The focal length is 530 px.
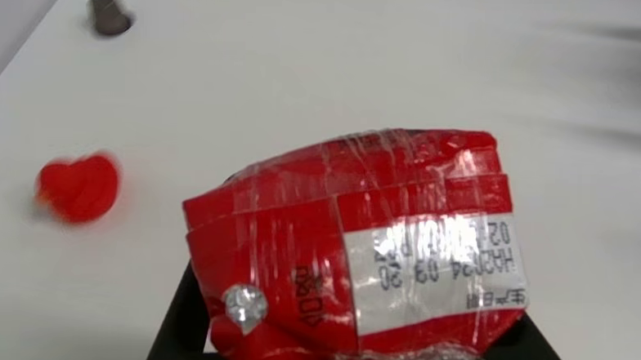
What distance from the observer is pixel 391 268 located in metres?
0.072

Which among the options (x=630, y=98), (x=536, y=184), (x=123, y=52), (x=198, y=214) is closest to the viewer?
(x=198, y=214)

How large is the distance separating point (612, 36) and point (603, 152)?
113 millimetres

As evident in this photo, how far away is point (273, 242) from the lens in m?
0.073

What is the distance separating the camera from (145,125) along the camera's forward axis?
38.1 centimetres

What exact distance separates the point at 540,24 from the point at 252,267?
41.3cm

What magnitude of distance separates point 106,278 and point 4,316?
64mm

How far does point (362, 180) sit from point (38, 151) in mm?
363

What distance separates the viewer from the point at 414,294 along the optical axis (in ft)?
0.236

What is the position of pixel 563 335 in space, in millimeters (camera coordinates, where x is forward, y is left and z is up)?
(284, -129, -84)

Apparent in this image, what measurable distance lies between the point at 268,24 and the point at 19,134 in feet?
0.694

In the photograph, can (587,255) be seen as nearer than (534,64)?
Yes

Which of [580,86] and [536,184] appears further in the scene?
[580,86]

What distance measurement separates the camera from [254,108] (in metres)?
0.386

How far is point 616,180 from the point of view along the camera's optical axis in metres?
0.338

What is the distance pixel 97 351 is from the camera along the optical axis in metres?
0.286

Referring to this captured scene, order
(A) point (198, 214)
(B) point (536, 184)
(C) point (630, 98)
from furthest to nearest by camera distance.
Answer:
(C) point (630, 98) > (B) point (536, 184) > (A) point (198, 214)

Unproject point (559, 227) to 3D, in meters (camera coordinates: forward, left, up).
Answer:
(0.321, -0.142, -0.029)

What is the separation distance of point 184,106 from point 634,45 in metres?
0.334

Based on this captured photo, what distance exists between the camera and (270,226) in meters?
0.074

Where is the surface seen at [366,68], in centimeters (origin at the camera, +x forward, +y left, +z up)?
(40.2, -3.3, 8.3)

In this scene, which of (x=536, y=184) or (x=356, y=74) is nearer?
(x=536, y=184)

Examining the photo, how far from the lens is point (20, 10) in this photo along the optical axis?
17.41 inches
